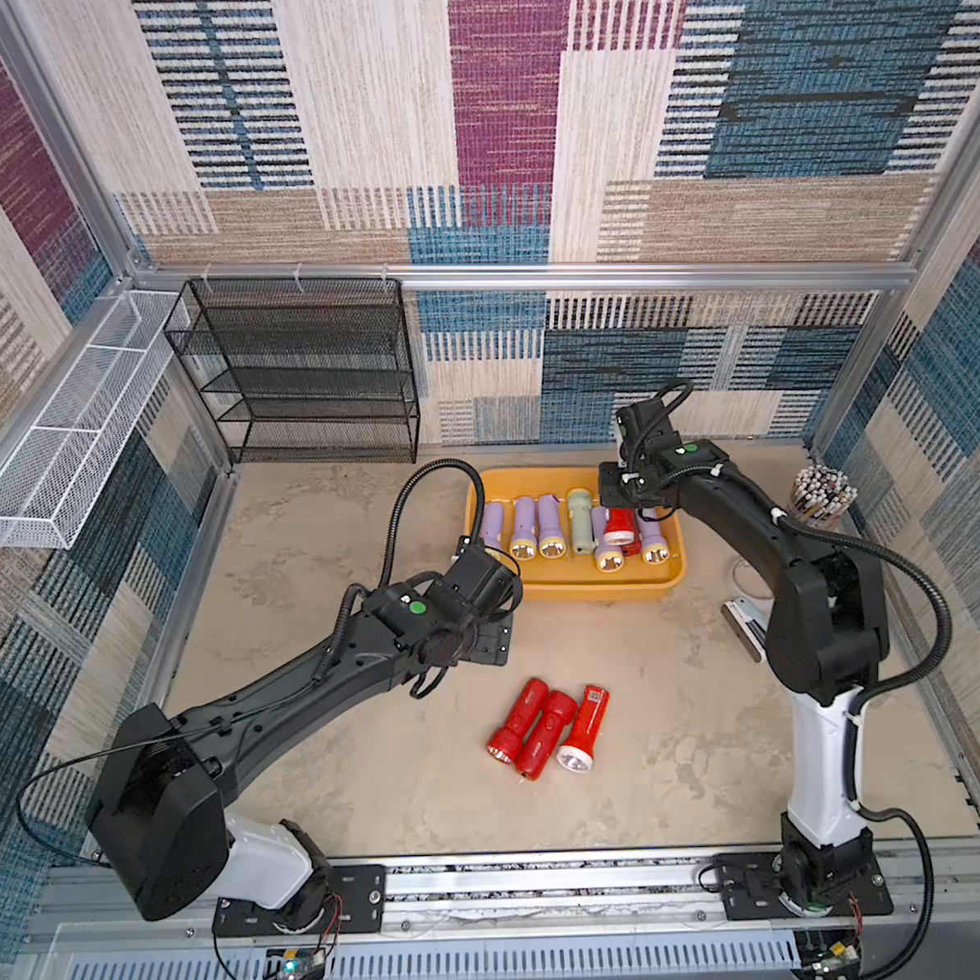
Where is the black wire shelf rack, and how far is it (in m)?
(293, 369), 1.116 m
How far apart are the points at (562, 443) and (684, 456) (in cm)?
55.4
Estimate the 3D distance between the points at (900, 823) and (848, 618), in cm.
32.0
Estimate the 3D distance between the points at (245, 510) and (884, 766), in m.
1.03
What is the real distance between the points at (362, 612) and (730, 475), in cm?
41.6
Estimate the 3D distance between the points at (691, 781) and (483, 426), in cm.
72.5
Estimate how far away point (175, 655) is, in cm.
99.1
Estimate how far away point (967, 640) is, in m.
0.88
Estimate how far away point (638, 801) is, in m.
0.82
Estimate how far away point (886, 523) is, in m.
1.06
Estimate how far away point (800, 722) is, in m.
0.62
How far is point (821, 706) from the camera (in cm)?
57.7
